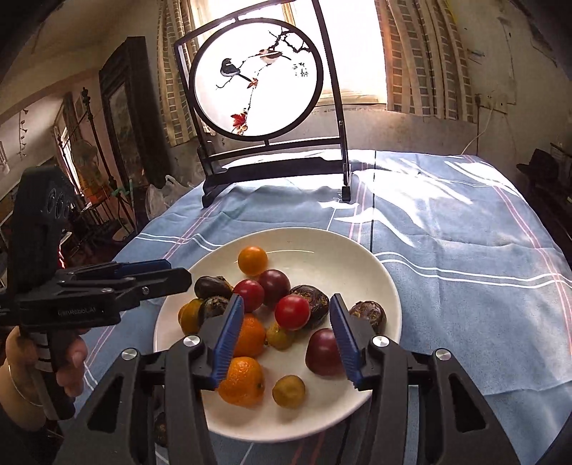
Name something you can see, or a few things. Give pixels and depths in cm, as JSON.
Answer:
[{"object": "glossy red cherry tomato", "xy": [291, 312], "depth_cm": 17.0}]

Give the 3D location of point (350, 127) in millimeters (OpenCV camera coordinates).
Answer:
(323, -594, 979)

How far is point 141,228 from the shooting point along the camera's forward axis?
1.577 metres

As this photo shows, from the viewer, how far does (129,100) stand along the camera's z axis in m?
1.006

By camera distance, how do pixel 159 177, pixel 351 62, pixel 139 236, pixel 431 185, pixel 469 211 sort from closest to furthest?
pixel 469 211 < pixel 431 185 < pixel 139 236 < pixel 351 62 < pixel 159 177

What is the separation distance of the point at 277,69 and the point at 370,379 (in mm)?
501

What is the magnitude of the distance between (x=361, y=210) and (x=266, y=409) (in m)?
0.330

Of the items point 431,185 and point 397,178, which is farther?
point 397,178

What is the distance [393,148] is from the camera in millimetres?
954

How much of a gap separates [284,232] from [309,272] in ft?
0.225

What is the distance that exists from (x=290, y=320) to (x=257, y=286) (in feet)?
0.158

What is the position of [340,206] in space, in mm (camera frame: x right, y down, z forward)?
(100, -70, 401)

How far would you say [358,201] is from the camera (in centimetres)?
39.8

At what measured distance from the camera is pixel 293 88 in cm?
37.5

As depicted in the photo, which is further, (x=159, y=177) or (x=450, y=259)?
(x=159, y=177)

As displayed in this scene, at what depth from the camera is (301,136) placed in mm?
1098

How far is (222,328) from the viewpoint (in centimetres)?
8.8

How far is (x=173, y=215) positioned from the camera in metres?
0.493
